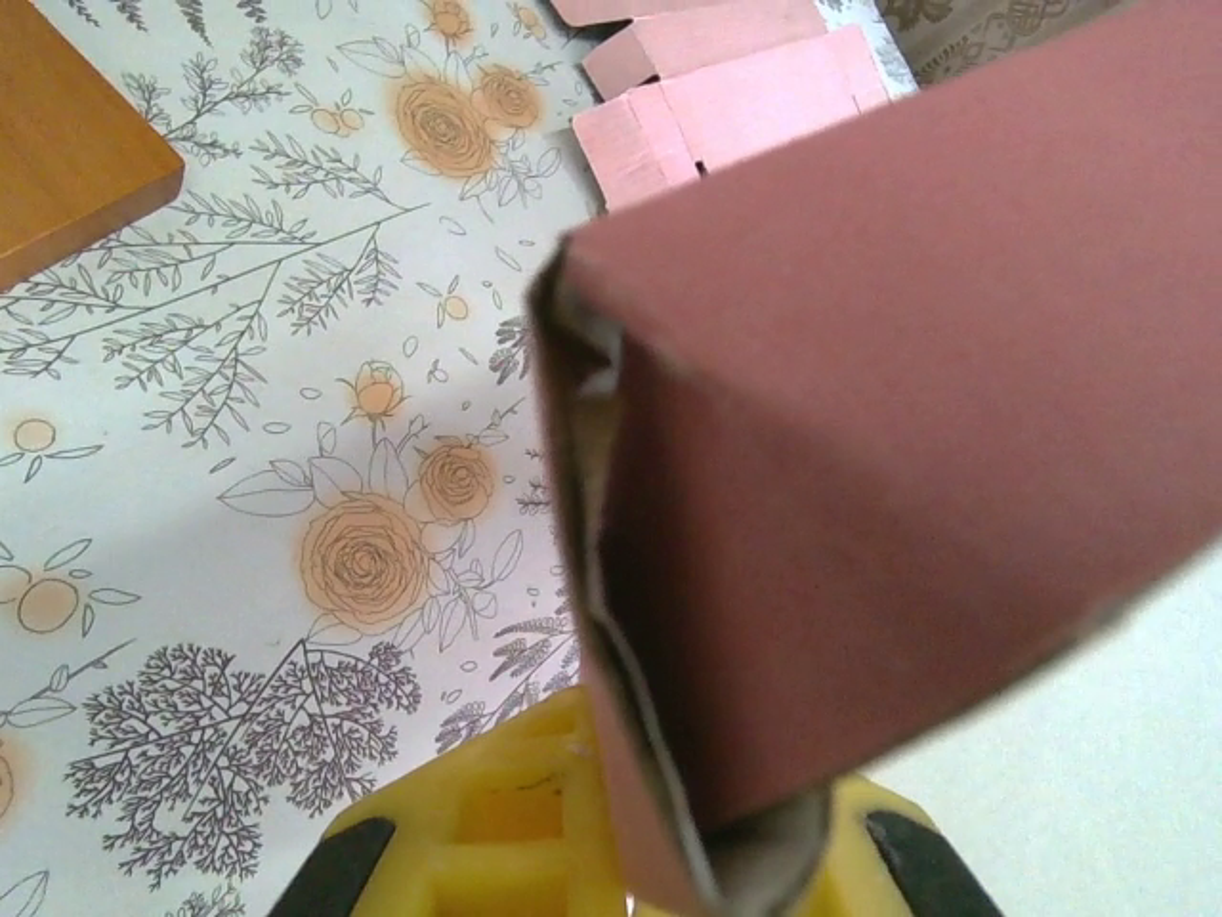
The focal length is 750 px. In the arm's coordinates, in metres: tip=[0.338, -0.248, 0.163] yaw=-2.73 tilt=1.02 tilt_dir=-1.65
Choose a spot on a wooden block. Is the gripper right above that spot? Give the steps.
Wooden block: at (86, 170)
Spot straight below the gripper: (308, 755)
Offset right in the image ≈ -0.083 m
Offset up in the image ≈ 0.139 m
Image right, in the arm's axes = (cos(yaw), sin(yaw)) = (cos(-2.73), sin(-2.73)) = (-0.916, -0.400)
Image up, in the arm's axes = (-sin(yaw), cos(yaw)) = (0.400, -0.916)
Move = offset right * image right + offset up * image up = -0.083 * (-0.916, -0.400) + 0.139 * (0.400, -0.916) = (0.132, -0.094) m
New position = tip + move = (0.338, -0.248) + (0.132, -0.094) = (0.470, -0.342) m
Length of the move = sqrt(0.132^2 + (-0.094)^2) = 0.162 m
Lined up (within 0.02 m)? 0.162 >= 0.02, so no
